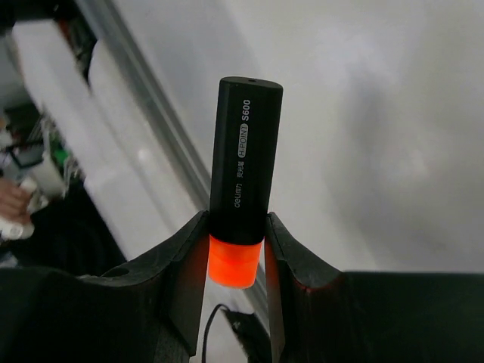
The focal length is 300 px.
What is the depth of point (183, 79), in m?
0.29
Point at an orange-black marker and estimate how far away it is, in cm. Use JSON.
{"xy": [249, 102], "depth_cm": 11.0}
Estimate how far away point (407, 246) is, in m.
0.19
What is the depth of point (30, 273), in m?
0.03
